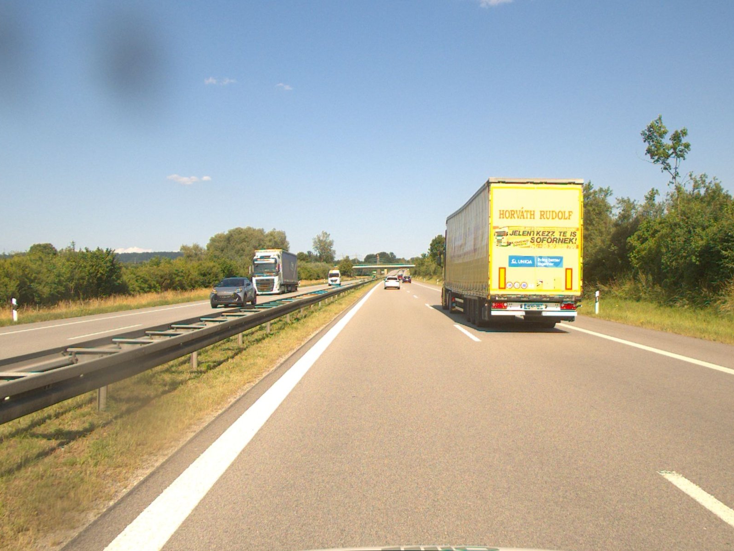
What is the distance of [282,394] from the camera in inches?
381

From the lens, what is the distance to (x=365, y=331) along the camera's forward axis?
67.0 feet

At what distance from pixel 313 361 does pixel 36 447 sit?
711 cm

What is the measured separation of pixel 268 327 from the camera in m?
20.4

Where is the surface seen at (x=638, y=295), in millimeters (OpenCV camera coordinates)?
(12896, 887, 34618)

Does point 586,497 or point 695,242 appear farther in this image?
point 695,242

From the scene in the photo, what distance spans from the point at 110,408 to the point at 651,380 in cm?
754

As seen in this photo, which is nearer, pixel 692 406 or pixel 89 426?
pixel 89 426

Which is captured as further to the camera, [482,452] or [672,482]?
[482,452]

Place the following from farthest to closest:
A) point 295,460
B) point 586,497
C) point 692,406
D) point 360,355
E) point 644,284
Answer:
point 644,284 > point 360,355 > point 692,406 > point 295,460 > point 586,497

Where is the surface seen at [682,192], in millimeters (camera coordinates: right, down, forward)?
(17546, -4408, 40471)

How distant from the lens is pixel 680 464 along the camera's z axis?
6.02 m

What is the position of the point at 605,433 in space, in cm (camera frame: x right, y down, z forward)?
(236, 149, 723)

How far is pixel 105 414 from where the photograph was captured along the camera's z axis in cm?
818

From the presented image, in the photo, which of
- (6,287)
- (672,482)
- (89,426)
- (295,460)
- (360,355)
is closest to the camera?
(672,482)

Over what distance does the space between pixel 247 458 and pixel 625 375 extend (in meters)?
7.36

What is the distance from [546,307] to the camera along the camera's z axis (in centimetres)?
1908

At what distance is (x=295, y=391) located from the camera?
32.8ft

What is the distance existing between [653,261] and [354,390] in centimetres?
2917

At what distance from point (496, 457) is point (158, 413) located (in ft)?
12.8

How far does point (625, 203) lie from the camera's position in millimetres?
39782

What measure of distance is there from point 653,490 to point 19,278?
5083cm

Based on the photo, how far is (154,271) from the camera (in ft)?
266
